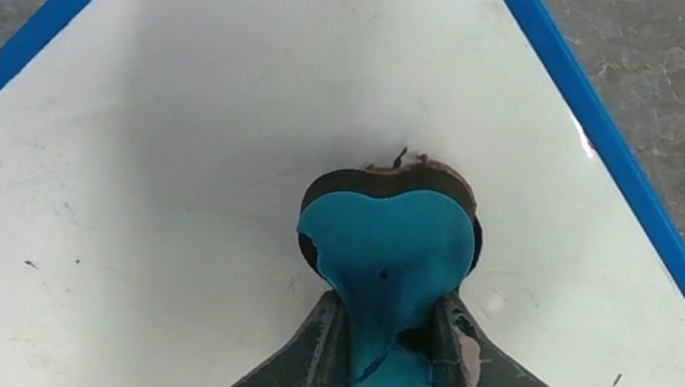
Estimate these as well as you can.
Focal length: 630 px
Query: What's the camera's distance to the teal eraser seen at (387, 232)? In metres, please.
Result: About 0.131 metres
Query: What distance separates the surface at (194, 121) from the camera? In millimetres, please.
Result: About 150 millimetres
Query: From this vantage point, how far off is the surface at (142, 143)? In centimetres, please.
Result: About 15.6 centimetres
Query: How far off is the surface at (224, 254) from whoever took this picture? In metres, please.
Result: About 0.167 metres
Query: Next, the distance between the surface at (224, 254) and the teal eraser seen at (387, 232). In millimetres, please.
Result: About 55 millimetres
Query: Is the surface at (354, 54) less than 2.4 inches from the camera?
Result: No
